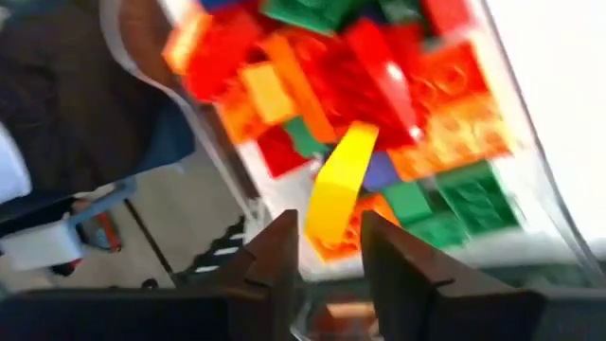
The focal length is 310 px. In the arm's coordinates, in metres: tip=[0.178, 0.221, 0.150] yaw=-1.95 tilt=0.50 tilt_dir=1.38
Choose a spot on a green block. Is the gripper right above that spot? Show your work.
Green block: pixel (468, 185)
Going straight down, the gripper lands at: (343, 210)
Offset right in the image ≈ 0.045 m
Offset up in the image ≈ -0.025 m (as if seen from straight overhead; perspective puts the point's pixel above the landing spot)
Image right, in the arm's axes = (cos(yaw), sin(yaw)) = (cos(-1.95), sin(-1.95)) = (-0.370, -0.929)
Image up, in the arm's axes = (-sin(yaw), cos(yaw)) = (0.929, -0.370)
Move = offset right × image right + offset up × image up = 0.045 × (-0.370, -0.929) + (-0.025) × (0.929, -0.370) = (-0.040, -0.033) m
New position = tip + move = (0.178, 0.221) + (-0.040, -0.033) = (0.138, 0.188) m
Length of the move = √((-0.040)² + (-0.033)²) = 0.052 m
Lined up (within 0.02 m)? 0.052 ≥ 0.02, so no
